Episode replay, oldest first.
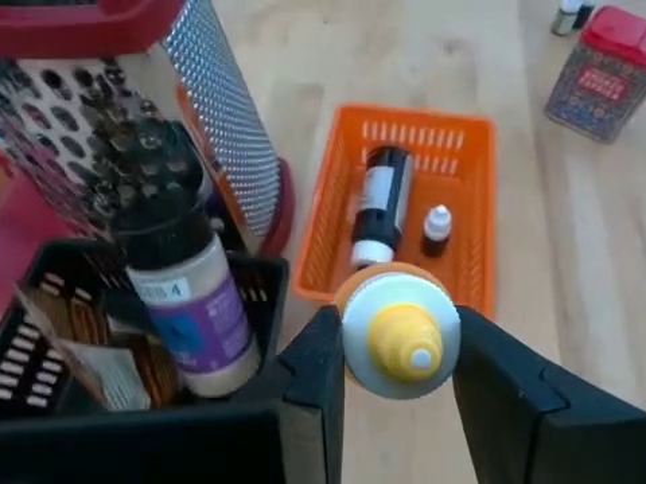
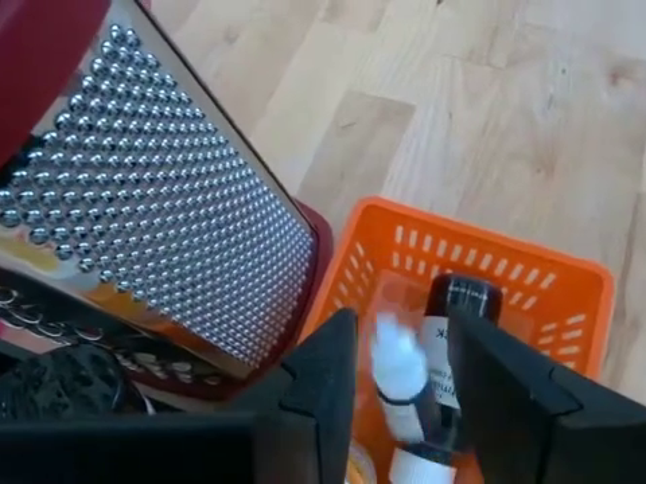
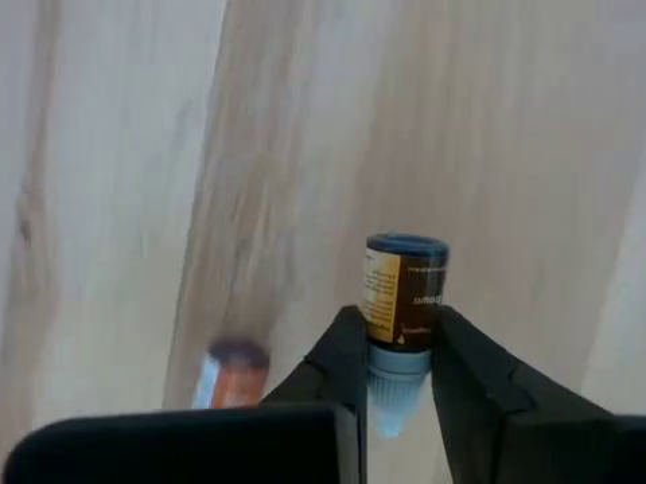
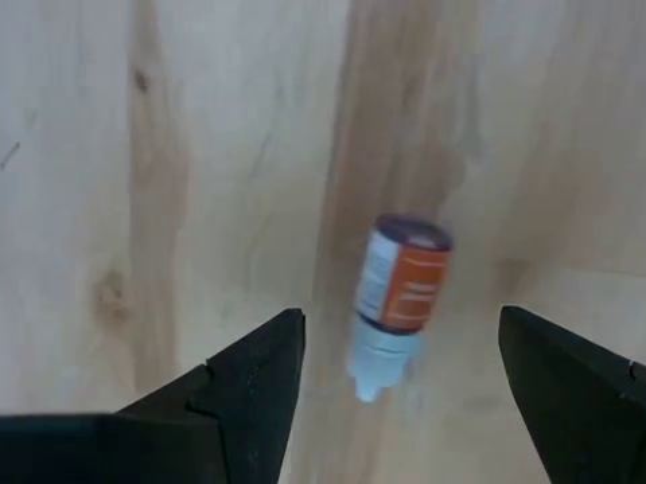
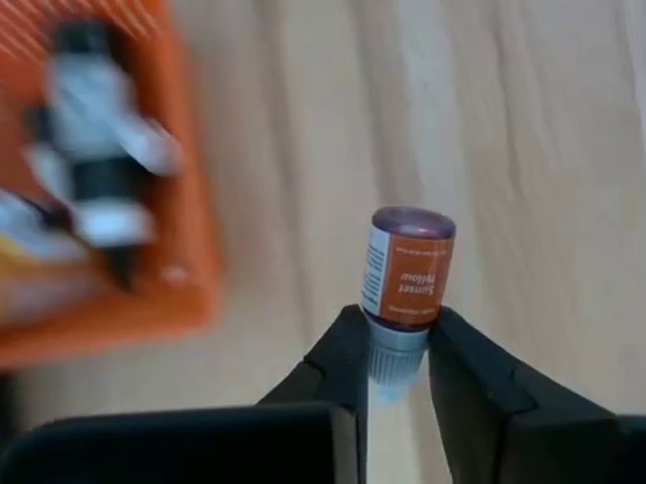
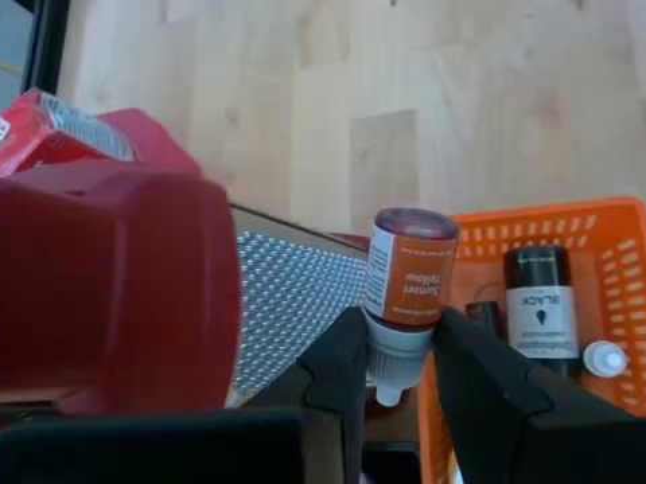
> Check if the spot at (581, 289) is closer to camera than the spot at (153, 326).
no
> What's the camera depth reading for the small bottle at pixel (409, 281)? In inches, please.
3.5 in
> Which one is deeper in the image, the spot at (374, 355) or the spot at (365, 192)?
the spot at (365, 192)
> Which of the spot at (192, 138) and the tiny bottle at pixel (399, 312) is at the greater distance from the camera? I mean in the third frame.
the spot at (192, 138)
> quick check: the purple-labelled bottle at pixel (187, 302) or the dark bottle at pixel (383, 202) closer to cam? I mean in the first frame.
the purple-labelled bottle
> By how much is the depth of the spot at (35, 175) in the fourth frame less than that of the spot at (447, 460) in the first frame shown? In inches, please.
5.3 in
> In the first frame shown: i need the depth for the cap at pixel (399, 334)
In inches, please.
3.4 in
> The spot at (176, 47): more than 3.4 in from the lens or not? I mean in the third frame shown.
yes
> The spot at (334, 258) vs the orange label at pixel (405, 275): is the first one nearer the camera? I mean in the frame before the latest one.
no
